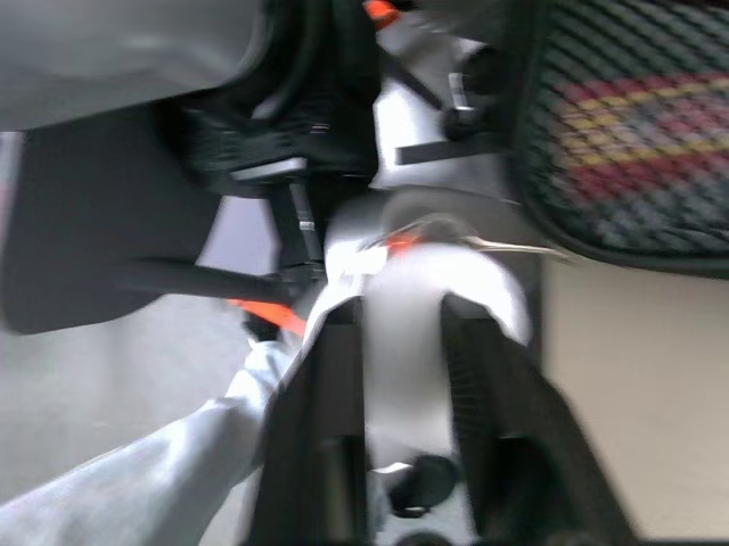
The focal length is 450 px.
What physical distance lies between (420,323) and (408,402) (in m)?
0.017

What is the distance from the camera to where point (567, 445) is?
0.207 feet

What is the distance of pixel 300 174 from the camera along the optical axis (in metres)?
0.315

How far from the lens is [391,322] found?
0.330ft

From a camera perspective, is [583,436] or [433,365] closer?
[583,436]

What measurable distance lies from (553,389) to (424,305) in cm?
3.6

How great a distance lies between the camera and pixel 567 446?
2.47 inches

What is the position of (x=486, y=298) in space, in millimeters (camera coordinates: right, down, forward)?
(31, 6, 108)

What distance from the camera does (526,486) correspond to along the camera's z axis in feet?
0.212

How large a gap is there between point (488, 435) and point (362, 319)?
0.123ft

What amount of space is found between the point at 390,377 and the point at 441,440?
18 millimetres

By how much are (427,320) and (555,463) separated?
4.4cm

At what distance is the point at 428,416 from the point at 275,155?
0.816ft

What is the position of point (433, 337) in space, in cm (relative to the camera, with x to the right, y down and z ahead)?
(1.7, 1.4, 9.9)

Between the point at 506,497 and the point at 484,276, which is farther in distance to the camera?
the point at 484,276

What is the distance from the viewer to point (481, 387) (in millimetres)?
72

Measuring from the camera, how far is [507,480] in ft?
0.217

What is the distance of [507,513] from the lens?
66mm

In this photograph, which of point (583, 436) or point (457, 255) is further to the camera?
point (457, 255)

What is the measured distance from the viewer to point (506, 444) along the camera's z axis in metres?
0.064

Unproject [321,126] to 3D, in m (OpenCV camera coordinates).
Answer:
(-0.023, -0.094, 0.287)
